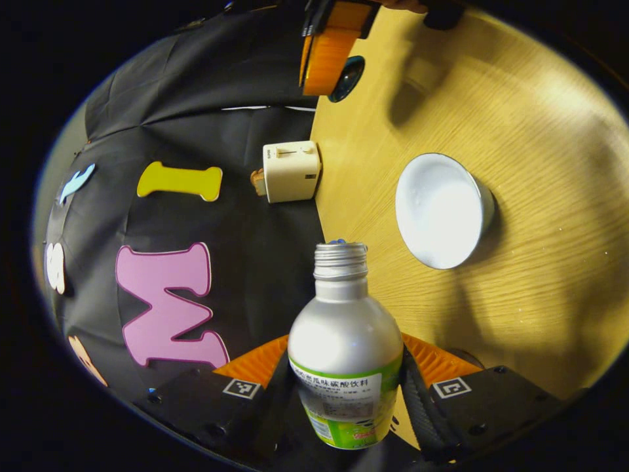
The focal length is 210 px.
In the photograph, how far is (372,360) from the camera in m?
0.07

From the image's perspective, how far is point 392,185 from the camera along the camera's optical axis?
9.39 inches

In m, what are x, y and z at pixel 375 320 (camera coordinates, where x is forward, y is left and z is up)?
(0.081, -0.025, -0.042)

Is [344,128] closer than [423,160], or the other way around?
[423,160]

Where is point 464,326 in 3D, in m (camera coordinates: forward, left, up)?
(0.140, -0.136, -0.096)

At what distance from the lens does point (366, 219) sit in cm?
33.7

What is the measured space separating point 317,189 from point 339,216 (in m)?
0.21

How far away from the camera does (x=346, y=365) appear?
0.07 m

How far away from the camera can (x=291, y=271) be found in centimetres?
55.6

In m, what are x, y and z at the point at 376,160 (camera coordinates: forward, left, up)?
(0.270, -0.085, 0.123)

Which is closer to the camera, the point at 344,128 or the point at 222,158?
the point at 344,128

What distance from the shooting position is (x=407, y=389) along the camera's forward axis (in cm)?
6.1

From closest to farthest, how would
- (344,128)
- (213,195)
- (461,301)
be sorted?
(461,301)
(344,128)
(213,195)

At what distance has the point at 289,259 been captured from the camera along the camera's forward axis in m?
0.57

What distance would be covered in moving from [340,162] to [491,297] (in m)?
0.41

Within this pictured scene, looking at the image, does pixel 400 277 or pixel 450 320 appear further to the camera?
pixel 400 277

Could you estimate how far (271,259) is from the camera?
554 millimetres

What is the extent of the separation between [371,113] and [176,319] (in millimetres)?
602

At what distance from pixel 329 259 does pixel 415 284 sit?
18.0cm

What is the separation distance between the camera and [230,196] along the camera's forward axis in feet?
1.99

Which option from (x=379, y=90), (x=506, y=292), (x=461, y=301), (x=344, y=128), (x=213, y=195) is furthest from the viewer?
(x=213, y=195)

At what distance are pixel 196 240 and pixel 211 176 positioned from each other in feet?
0.87

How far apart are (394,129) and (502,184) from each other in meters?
0.16
